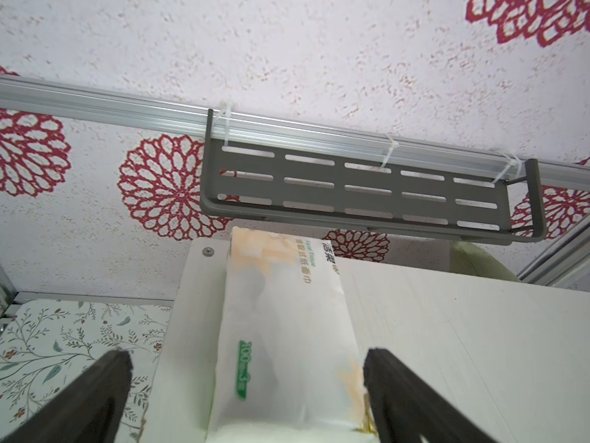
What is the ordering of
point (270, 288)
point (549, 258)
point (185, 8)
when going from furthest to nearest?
point (549, 258), point (185, 8), point (270, 288)

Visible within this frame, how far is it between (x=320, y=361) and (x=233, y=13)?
1.102 ft

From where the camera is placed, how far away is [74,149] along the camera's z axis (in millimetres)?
340

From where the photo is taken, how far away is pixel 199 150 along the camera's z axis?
0.376 metres

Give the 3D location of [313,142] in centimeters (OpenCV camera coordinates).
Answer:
(2.2, -9.9, 35.7)

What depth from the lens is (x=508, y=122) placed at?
423mm

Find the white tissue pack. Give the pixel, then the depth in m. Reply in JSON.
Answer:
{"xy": [282, 327], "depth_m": 0.147}

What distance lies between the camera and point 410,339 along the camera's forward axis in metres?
0.248

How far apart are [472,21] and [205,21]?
1.018 feet

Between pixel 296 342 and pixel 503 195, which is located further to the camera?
pixel 503 195

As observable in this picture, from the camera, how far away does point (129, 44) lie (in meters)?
0.289

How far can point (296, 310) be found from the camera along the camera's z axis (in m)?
0.156

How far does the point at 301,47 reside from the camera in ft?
1.041

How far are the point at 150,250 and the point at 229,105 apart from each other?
32.1cm

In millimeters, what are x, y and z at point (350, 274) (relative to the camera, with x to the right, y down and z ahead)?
(53, 52, 281)

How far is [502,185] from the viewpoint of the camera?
1.444ft

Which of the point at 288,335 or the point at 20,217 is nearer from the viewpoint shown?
the point at 288,335

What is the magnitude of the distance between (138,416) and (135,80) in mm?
493
